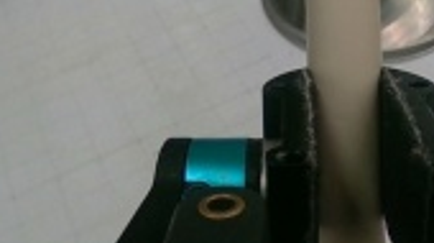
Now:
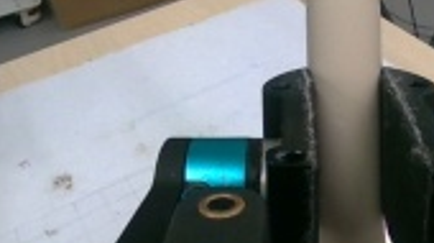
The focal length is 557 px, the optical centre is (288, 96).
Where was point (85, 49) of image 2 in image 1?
out of view
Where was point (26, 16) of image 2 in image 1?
out of view
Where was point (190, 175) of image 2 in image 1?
on the gripper
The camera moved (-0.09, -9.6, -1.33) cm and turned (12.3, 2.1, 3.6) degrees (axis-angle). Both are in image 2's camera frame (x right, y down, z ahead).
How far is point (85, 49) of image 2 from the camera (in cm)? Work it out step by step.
In image 1: out of view, so can't triangulate
Depth by eye ~ 66.7 cm
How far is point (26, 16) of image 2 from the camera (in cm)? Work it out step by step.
In image 1: out of view, so can't triangulate
Depth by eye ~ 199.9 cm
